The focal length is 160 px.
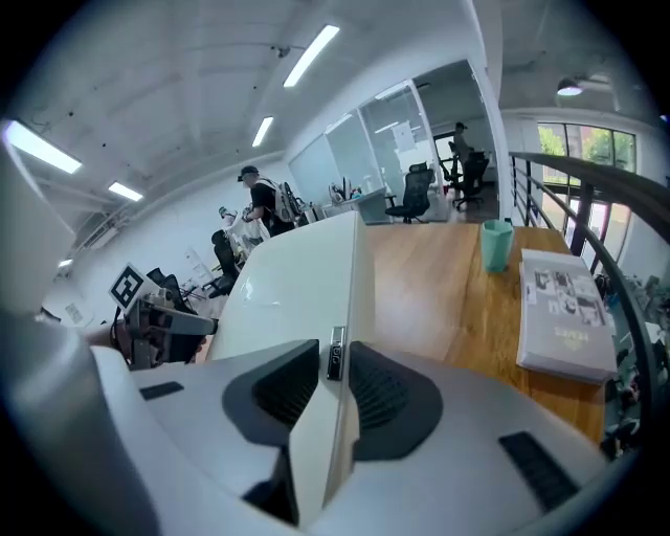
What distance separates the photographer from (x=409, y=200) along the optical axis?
2.259 m

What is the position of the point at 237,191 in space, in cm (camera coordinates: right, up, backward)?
(-305.8, 228.4, -424.4)

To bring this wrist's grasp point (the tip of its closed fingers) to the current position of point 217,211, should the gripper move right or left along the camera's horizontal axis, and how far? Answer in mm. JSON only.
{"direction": "left", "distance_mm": 3567}

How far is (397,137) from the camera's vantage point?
213.9 centimetres

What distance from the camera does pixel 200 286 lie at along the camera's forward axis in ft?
12.251

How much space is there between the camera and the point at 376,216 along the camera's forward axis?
3.378 m

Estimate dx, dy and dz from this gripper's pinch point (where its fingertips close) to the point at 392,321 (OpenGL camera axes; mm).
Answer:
(126, -67, -198)

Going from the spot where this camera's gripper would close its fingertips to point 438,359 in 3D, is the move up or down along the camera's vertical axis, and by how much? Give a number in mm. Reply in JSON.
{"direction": "down", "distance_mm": 99}

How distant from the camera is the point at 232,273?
6.485 ft

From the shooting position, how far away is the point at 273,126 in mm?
3550

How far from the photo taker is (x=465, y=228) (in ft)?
1.556

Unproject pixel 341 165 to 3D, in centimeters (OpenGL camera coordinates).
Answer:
(16.7, 226.1, -330.4)

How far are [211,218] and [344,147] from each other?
13.840 ft

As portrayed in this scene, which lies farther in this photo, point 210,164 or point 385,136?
point 210,164

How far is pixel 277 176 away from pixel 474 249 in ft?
18.749

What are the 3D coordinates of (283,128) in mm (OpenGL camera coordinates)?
(-1547, 4086, -3766)

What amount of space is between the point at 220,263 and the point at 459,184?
429.4cm

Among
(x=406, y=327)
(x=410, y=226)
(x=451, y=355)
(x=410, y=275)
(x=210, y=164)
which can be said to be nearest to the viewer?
(x=451, y=355)

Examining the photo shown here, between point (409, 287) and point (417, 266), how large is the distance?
0.297ft

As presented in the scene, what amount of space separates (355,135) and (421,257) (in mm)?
3340

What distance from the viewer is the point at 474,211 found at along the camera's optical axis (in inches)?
90.08

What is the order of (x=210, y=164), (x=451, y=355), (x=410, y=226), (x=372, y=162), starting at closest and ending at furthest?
(x=451, y=355) < (x=410, y=226) < (x=372, y=162) < (x=210, y=164)

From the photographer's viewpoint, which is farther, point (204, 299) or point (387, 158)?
point (204, 299)

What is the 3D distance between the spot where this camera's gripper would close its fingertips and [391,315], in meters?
0.254

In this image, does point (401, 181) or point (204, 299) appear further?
point (204, 299)

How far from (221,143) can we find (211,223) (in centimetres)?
241.1

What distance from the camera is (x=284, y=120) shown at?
347.2 cm
